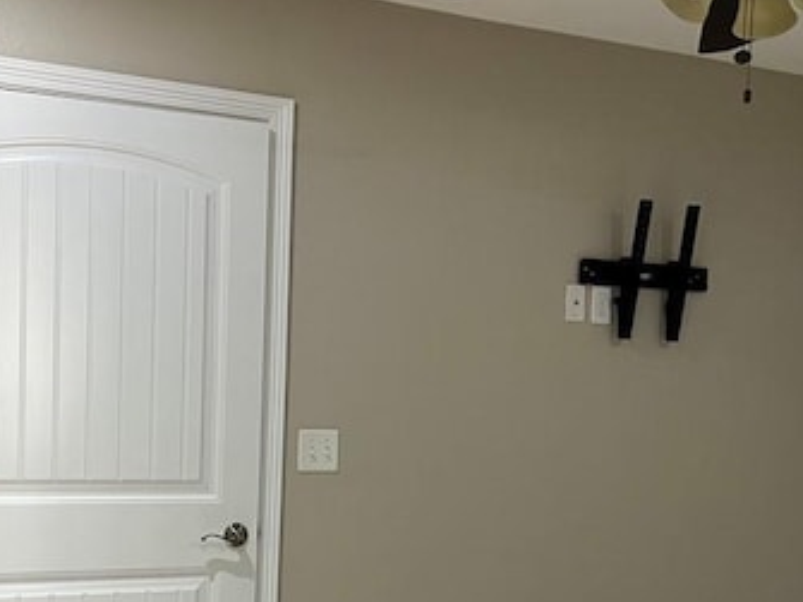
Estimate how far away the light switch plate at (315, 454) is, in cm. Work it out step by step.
Opposite edges: (318, 428), (318, 473)
True span ≈ 12.8 cm
Span in the image = 473 - 428 = 45 px
Focal length ≈ 1170 px
Distance = focal length · true span / span in the image = 1170 · 12.8 / 45 = 332.8 cm
